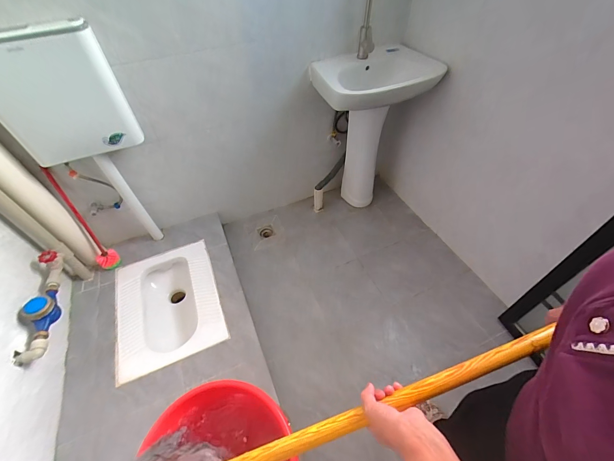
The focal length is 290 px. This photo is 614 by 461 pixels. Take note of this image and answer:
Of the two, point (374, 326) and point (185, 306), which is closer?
point (374, 326)

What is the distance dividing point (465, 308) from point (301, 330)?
0.790 metres

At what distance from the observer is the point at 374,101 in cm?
120.1

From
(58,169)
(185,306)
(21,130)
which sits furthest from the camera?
(185,306)

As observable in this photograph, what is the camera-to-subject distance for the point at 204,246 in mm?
1510

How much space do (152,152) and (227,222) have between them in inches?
23.24

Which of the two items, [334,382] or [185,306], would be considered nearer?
[334,382]

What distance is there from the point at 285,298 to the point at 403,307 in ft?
1.908

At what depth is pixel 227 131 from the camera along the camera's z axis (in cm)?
142.9

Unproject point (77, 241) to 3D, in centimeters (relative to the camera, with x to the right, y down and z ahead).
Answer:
(-104.7, 5.1, 130.8)

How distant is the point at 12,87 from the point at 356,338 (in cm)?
148.5

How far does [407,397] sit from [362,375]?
0.824 metres

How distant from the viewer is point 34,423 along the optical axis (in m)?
0.904

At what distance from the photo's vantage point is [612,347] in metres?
0.197

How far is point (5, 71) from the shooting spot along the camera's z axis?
0.818 m

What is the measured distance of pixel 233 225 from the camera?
1749mm

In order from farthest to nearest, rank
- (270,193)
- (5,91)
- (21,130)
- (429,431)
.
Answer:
1. (270,193)
2. (21,130)
3. (5,91)
4. (429,431)

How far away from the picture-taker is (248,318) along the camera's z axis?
124.7cm

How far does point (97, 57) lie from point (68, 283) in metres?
1.004

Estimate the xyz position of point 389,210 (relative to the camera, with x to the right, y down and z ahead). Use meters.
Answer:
(0.544, -0.129, 1.887)

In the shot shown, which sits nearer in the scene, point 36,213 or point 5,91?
point 5,91

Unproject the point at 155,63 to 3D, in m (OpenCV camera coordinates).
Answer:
(-0.561, -0.617, 1.061)

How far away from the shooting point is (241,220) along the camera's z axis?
5.865 ft
